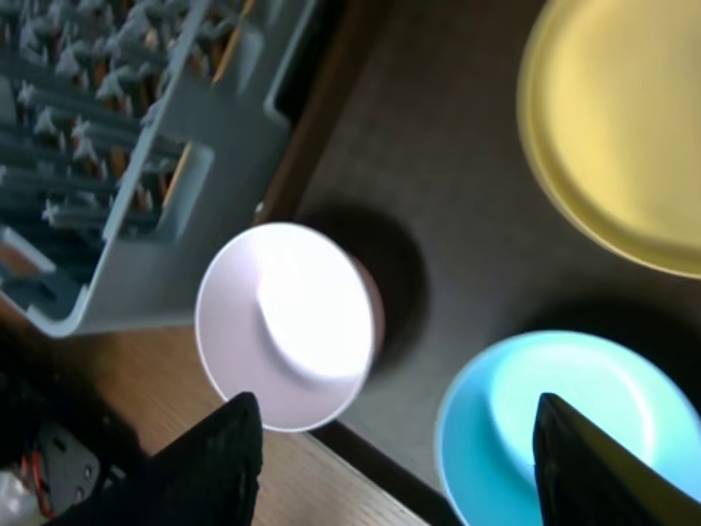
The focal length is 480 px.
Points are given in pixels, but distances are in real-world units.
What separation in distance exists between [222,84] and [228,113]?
1.7 centimetres

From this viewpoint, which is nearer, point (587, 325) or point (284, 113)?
point (587, 325)

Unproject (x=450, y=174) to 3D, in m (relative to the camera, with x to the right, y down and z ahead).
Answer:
(0.060, -0.053, 0.278)

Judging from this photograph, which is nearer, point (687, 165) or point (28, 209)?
point (687, 165)

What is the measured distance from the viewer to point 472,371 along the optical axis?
231 millimetres

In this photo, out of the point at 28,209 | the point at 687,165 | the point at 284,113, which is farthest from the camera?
the point at 28,209

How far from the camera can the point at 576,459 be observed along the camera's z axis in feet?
0.229

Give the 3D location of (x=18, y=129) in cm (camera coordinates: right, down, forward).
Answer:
(-27.0, -10.9, 40.8)

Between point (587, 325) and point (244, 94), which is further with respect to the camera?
point (244, 94)

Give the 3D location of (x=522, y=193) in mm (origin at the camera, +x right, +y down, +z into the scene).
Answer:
(97, -39, 261)

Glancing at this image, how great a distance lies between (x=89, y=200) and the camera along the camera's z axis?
0.378 meters

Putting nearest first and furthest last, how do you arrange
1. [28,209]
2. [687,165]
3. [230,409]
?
[230,409] < [687,165] < [28,209]

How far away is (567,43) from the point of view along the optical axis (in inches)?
9.62

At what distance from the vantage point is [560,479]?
7.7 centimetres

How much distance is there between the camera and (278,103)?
0.297 metres

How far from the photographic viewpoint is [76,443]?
0.387 meters

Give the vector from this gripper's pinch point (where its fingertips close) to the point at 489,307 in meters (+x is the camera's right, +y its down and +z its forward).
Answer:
(0.073, -0.009, 0.175)

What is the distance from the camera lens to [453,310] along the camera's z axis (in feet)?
0.913

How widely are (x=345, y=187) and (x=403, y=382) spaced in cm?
12.8

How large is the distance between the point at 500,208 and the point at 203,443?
0.751 ft

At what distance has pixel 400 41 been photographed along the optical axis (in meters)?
0.289

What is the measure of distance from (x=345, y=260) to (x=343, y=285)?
0.044m

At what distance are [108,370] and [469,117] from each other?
343mm

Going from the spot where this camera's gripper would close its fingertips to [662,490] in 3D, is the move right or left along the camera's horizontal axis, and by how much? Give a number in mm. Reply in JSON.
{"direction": "right", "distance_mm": 31}

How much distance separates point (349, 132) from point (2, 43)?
0.332 m

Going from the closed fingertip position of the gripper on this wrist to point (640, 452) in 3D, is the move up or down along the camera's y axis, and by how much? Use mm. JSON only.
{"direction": "down", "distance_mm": 65}

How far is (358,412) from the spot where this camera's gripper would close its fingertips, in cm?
22.0
